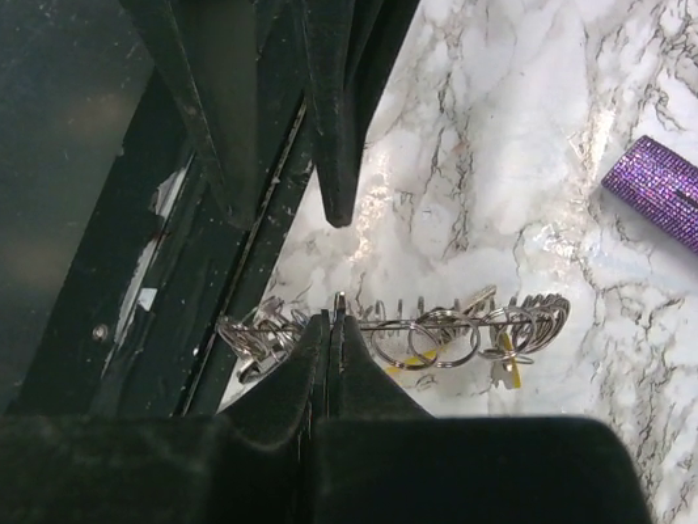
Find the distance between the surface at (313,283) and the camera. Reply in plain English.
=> 13.7 inches from the camera.
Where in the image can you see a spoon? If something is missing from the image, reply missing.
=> missing
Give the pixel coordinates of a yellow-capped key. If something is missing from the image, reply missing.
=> (510,358)
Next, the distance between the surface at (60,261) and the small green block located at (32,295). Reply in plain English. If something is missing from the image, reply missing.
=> missing
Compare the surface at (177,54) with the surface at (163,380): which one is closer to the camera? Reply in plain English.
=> The surface at (177,54), it seems.
